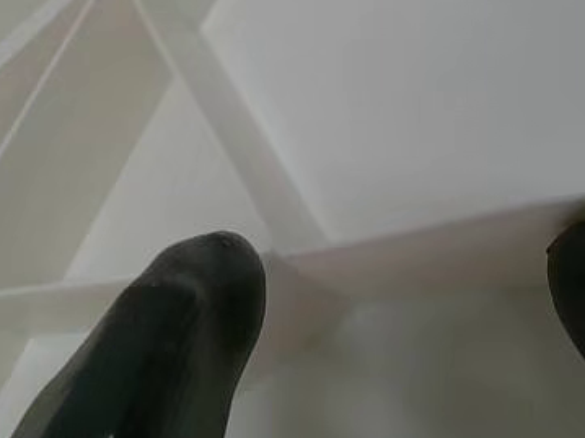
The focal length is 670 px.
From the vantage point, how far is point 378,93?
142 mm

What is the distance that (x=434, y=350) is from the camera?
0.374 ft

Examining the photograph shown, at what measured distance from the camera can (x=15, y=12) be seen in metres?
0.200

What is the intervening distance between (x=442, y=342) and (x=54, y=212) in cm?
10.4

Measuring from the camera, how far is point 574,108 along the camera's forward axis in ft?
0.385

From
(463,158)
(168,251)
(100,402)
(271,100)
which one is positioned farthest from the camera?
(271,100)

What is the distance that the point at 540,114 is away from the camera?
121 millimetres

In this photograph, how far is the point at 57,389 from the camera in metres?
0.067

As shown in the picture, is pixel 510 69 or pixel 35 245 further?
pixel 35 245

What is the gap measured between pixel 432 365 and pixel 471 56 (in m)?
0.064

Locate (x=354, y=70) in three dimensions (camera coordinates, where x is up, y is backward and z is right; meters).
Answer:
(0.034, -0.148, 0.014)

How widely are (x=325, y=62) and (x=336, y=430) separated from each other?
0.082m

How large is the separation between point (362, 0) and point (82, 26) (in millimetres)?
74

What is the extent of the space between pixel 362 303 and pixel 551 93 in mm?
54

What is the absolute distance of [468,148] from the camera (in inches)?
4.94

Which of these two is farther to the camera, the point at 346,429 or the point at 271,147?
the point at 271,147

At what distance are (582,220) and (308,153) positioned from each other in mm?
67

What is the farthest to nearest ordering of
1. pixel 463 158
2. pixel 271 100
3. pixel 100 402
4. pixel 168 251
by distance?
1. pixel 271 100
2. pixel 463 158
3. pixel 168 251
4. pixel 100 402

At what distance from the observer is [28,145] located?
0.170 meters

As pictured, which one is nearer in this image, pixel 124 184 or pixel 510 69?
pixel 510 69

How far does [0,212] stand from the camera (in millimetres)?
170

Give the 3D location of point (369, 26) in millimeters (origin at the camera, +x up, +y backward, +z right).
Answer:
(45, -151, 18)

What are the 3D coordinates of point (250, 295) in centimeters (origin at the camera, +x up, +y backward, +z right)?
(-1.1, -9.5, -0.6)
